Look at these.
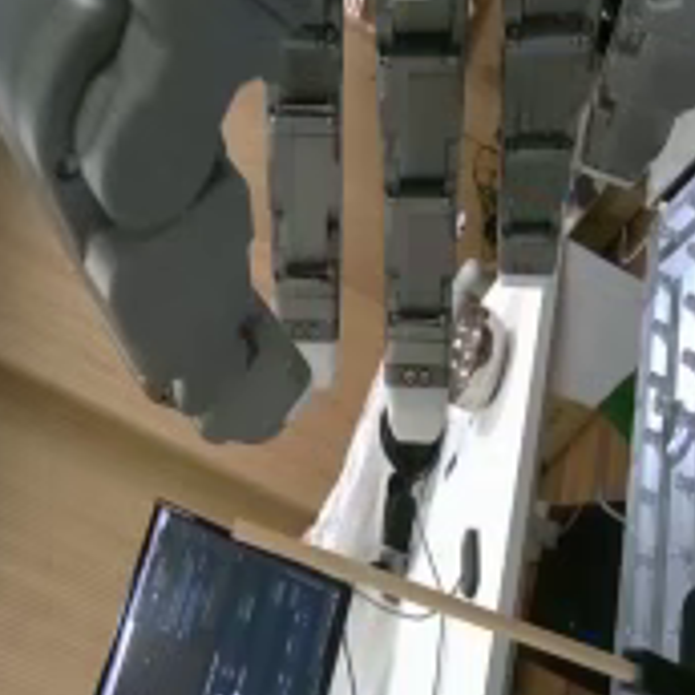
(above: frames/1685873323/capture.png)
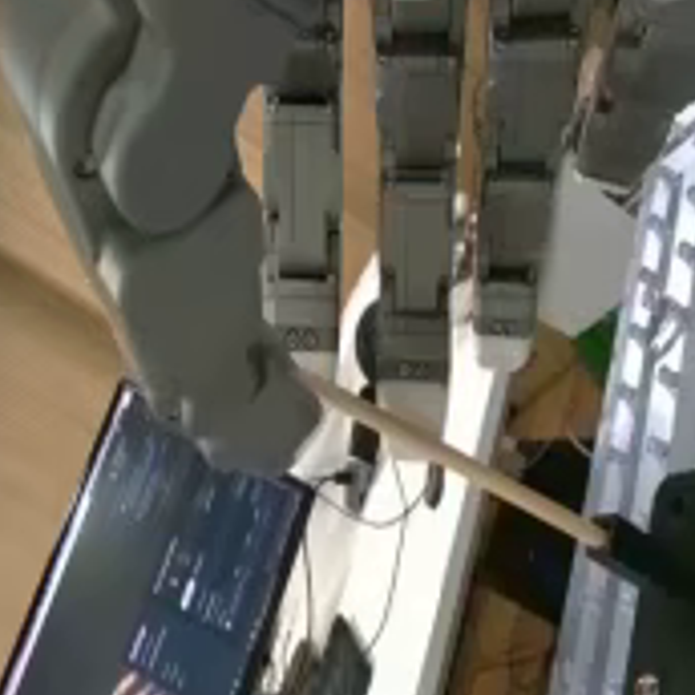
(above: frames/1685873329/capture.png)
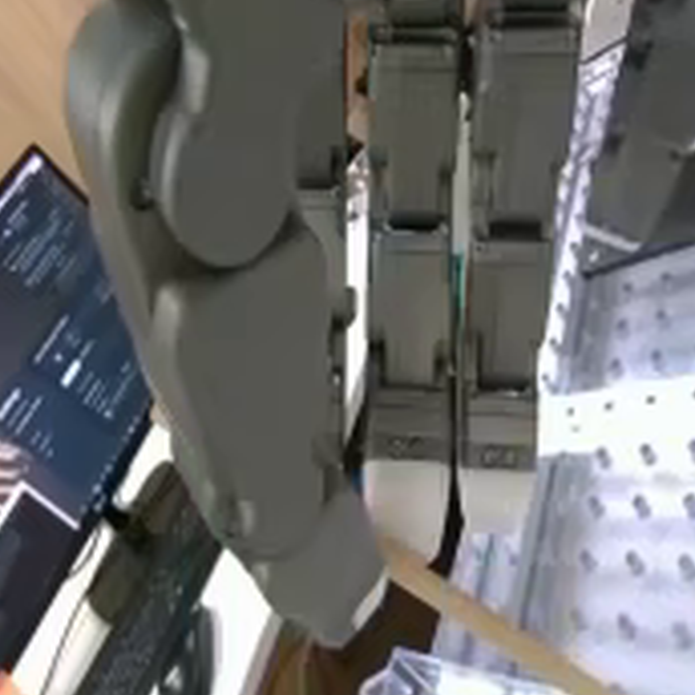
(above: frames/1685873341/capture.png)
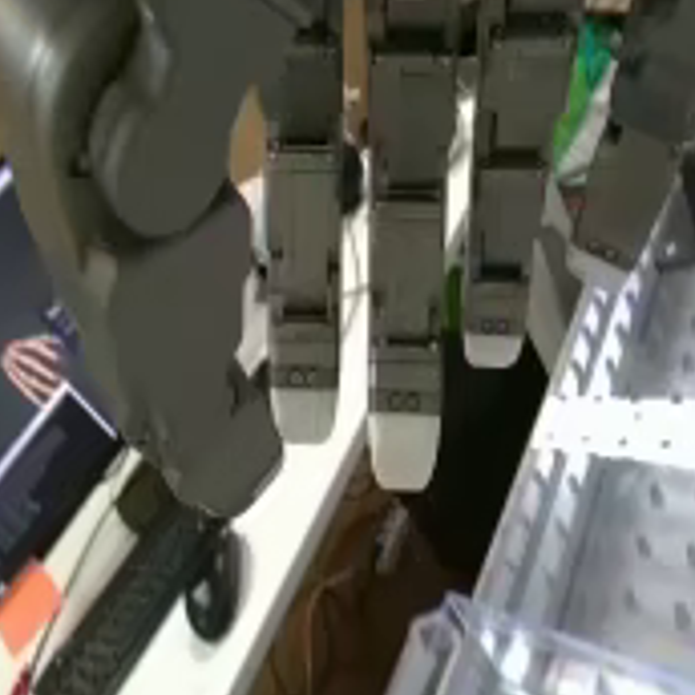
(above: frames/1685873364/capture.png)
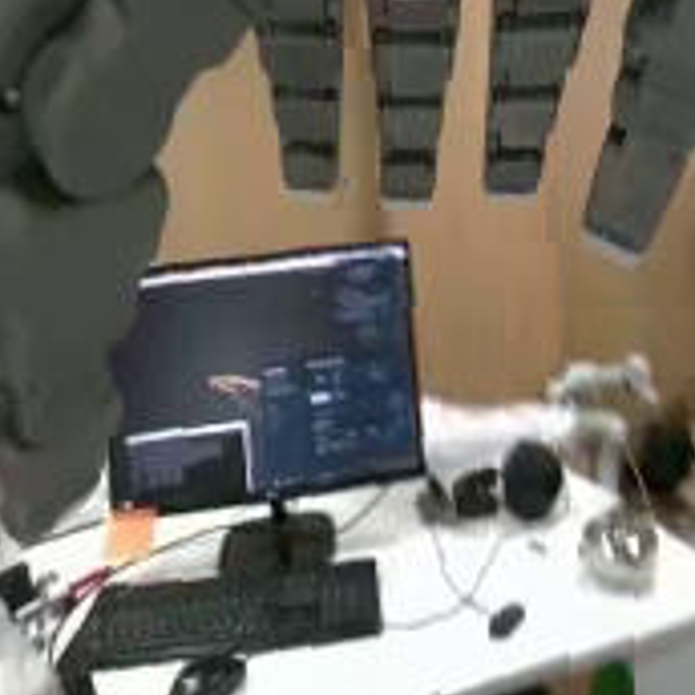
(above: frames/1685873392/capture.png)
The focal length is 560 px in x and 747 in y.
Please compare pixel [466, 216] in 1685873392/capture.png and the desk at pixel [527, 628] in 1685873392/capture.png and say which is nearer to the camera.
the desk at pixel [527, 628] in 1685873392/capture.png
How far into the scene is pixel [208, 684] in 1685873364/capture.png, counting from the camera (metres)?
0.56 metres
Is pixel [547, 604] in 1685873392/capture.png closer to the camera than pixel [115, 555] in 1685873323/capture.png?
yes
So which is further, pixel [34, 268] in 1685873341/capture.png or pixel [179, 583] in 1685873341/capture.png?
pixel [34, 268] in 1685873341/capture.png
